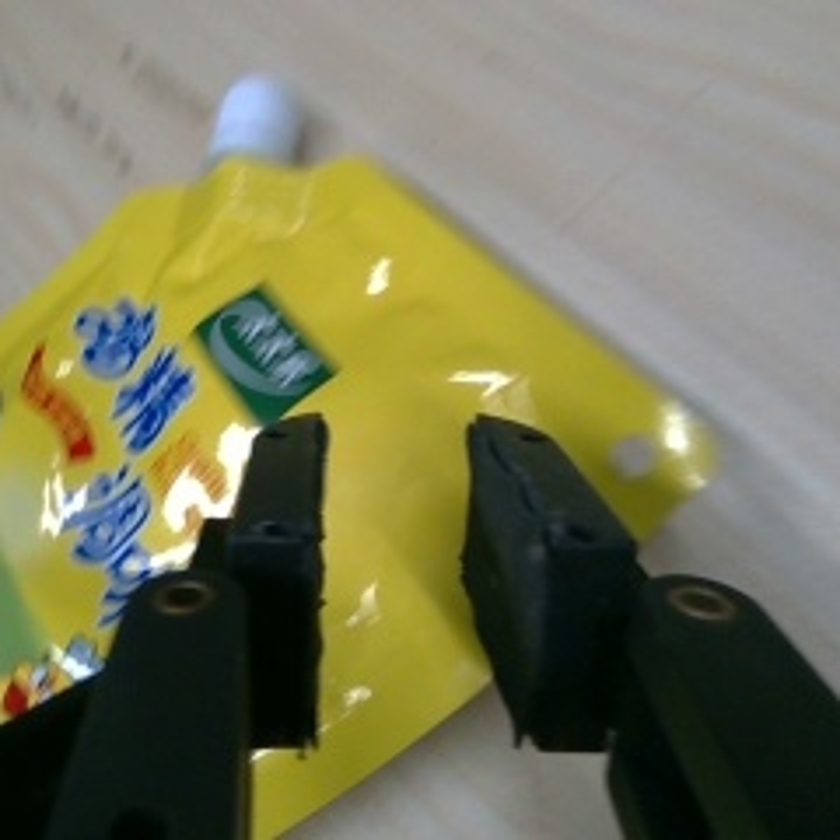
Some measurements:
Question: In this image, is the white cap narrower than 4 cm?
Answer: Yes

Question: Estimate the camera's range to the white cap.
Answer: Roughly 19 cm

